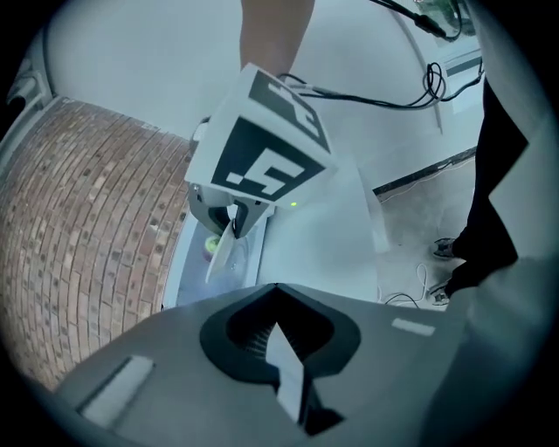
> what is distance of the plate near [221, 254] to the camera
Roughly is fine.
I'd say 17 centimetres.
> For my depth test, please say which of the surface at [221, 259] and the surface at [328, 208] is the farther object.
The surface at [328, 208], by depth.
> Would the surface at [311, 115] be more than 2.7 centimetres from the camera in this shot?
Yes.
> the depth at the surface at [345, 126]? Roughly is fine.
Depth: 44 centimetres.
> From the camera's point of view, how much farther is the surface at [253, 262] than the surface at [319, 157]? Roughly is fine.
32 centimetres behind.
> Tell me the distance from the camera to the surface at [164, 148]. Roughly is fine.
The camera is 52 centimetres from the surface at [164, 148].
